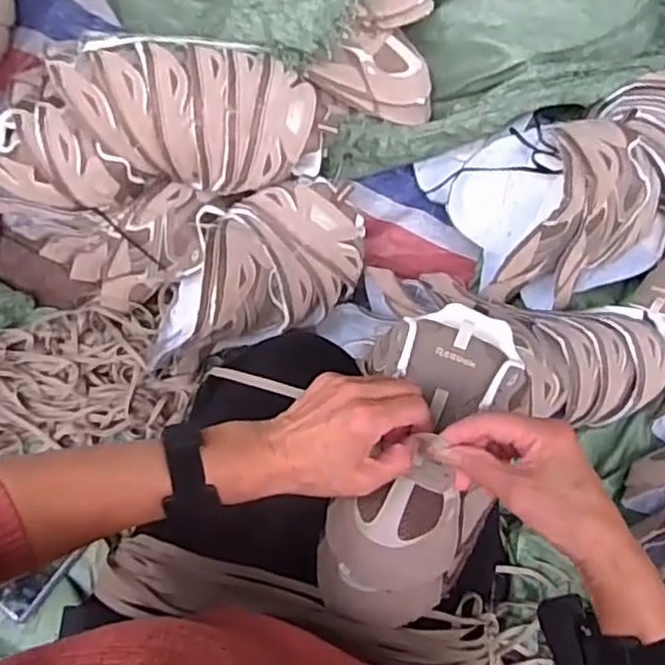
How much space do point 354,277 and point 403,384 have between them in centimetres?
40.3

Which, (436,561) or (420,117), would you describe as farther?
(420,117)

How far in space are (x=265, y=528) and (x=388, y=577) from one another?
0.114 m

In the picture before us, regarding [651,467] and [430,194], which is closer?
[651,467]

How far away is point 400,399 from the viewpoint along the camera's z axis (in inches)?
17.77

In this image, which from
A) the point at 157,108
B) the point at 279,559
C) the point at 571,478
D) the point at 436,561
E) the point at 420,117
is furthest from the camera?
the point at 420,117

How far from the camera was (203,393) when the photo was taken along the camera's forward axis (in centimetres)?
60.2

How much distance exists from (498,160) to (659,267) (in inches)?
10.02

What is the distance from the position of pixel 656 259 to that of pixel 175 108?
0.641 m

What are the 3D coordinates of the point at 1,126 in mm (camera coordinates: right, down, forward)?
(-399, -249, 839)

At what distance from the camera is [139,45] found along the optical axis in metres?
0.777

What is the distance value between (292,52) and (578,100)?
1.225ft

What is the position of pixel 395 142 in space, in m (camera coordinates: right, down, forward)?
(0.089, -0.263, 0.915)

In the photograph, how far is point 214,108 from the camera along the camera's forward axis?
77.4 cm

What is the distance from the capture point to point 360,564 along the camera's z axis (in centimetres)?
47.9

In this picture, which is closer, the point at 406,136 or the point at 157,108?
the point at 157,108

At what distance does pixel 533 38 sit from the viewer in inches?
33.63

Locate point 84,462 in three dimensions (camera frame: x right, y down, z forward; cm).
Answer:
(-14.9, 7.9, 40.4)

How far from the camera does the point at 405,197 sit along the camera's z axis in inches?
39.34

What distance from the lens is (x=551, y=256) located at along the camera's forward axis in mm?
799

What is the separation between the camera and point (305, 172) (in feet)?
2.896

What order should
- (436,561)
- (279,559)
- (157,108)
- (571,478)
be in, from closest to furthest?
(571,478) < (436,561) < (279,559) < (157,108)

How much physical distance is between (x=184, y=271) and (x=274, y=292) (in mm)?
158
